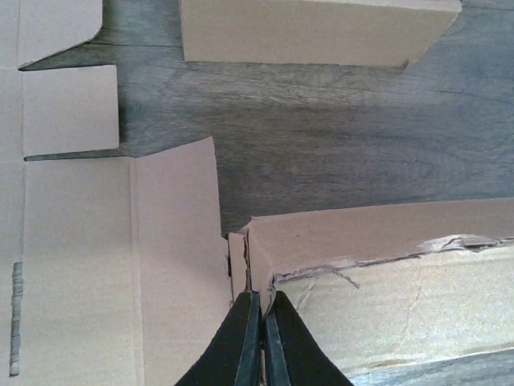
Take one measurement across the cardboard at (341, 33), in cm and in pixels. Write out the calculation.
True span ~ 18.1 cm
Edge pixels: (182, 33), (442, 33)
Apparent span = 442 - 182 = 260 px
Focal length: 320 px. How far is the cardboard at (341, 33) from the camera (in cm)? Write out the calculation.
Depth = focal length * true span / apparent span = 320 * 18.1 / 260 = 22.3 cm
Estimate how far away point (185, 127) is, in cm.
21.6
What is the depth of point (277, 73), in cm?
23.8
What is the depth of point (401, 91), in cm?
25.6
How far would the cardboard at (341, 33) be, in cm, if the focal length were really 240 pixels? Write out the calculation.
Depth = focal length * true span / apparent span = 240 * 18.1 / 260 = 16.7 cm
